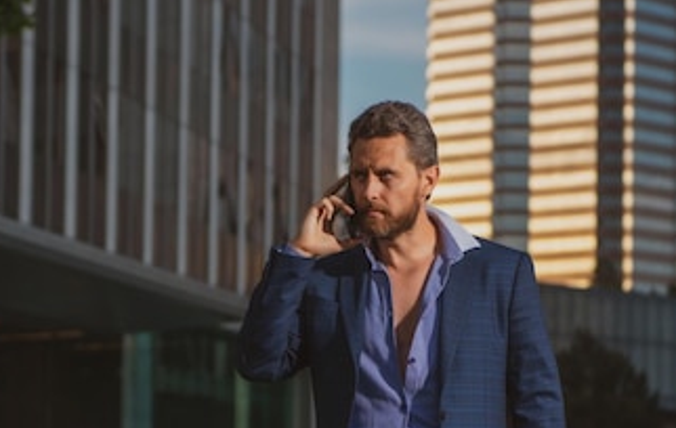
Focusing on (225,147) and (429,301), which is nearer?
(429,301)

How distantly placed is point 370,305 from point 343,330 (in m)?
0.10

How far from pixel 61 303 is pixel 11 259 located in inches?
250

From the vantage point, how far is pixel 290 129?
5658cm

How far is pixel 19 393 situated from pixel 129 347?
7.01 ft

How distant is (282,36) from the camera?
183 feet

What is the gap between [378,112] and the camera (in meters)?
6.00

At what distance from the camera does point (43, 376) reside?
45.6 m

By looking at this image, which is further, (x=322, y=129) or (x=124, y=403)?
(x=322, y=129)

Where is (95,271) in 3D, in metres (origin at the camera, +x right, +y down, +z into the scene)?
(-3.37, 0.80, 35.50)

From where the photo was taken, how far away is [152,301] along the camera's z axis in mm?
39389

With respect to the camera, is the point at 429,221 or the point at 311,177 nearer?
the point at 429,221

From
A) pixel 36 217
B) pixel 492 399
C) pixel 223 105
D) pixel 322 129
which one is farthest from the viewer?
pixel 322 129

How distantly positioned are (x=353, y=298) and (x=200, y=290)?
34.2 meters

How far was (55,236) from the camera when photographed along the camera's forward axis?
39.8 meters

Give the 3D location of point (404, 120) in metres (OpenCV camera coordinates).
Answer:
(0.15, -0.22, 5.98)

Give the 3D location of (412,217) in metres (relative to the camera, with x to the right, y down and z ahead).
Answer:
(0.18, 0.01, 6.10)

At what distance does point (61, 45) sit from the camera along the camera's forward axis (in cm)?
4189

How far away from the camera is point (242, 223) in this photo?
51.9 m

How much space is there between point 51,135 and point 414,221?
35.2 metres

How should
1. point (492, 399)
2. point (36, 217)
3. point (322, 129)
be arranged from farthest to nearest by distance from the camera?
1. point (322, 129)
2. point (36, 217)
3. point (492, 399)

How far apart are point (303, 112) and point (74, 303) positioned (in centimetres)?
1902

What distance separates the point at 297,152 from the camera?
57228mm
